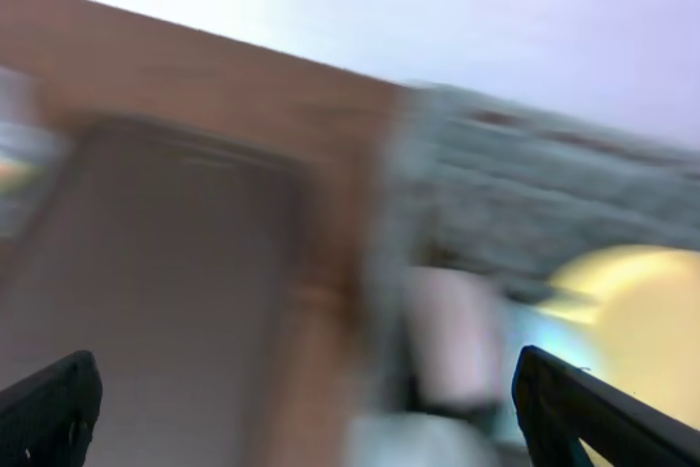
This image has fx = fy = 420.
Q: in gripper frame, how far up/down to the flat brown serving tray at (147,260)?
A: down: 13.4 cm
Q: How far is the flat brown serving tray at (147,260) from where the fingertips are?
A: 37.0 cm
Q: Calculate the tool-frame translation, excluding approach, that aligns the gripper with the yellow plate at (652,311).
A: right: 32.2 cm; down: 15.3 cm
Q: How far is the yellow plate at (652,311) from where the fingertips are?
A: 43.3 cm
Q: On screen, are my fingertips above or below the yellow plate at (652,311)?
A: below
